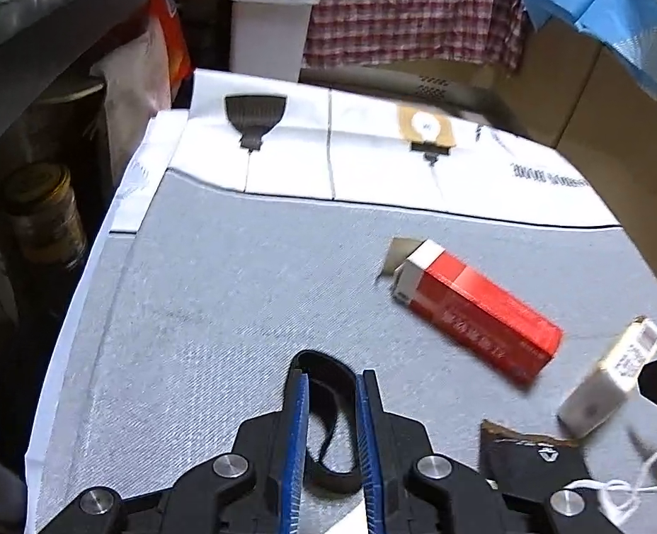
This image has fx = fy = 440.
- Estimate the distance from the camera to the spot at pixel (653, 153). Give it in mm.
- 624 millimeters
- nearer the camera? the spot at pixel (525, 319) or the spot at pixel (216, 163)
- the spot at pixel (525, 319)
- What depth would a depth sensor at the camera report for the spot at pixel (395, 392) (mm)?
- 224 millimeters
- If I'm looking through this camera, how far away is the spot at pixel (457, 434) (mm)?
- 211 millimeters
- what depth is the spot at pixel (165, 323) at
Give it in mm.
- 215 millimeters
